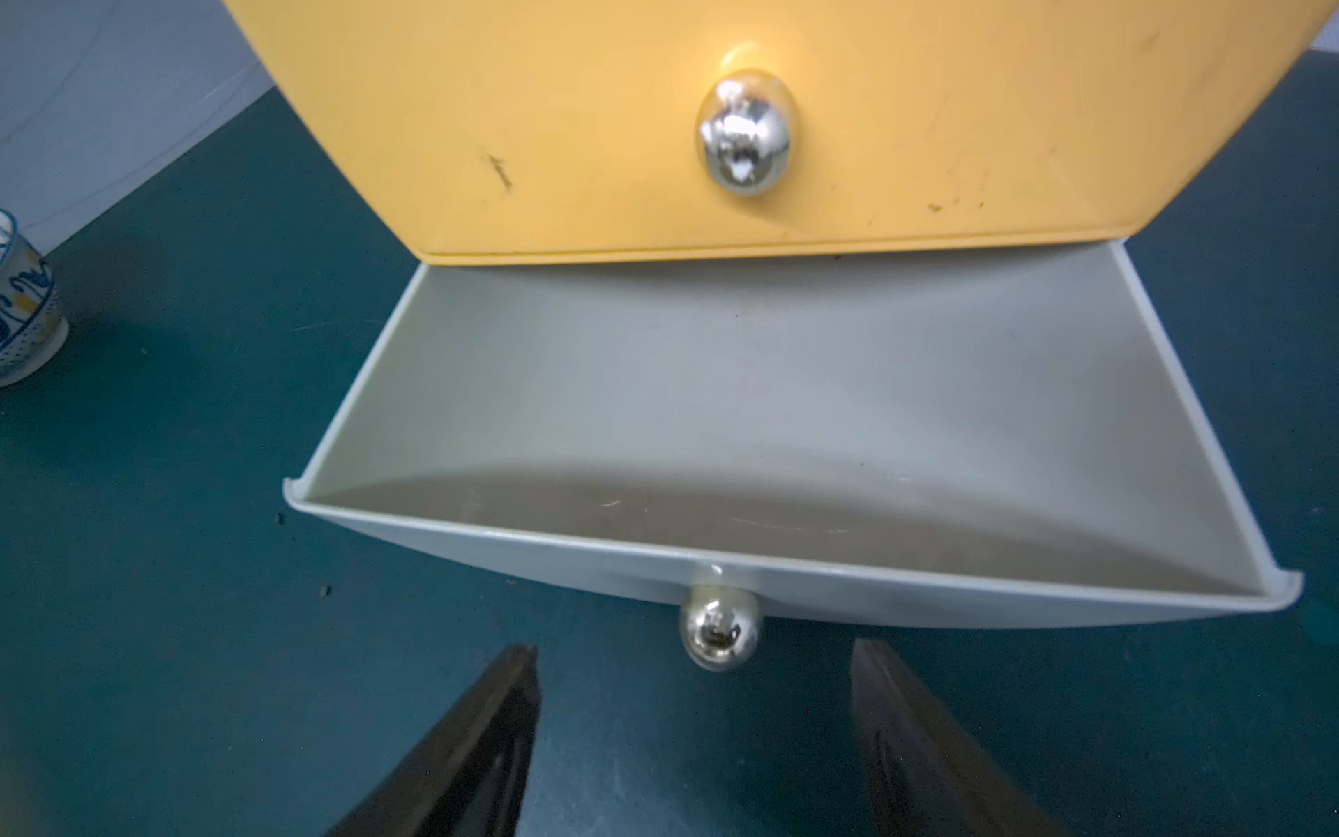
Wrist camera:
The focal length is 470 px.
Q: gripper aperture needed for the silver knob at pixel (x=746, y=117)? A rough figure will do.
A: I'd estimate 2 centimetres.
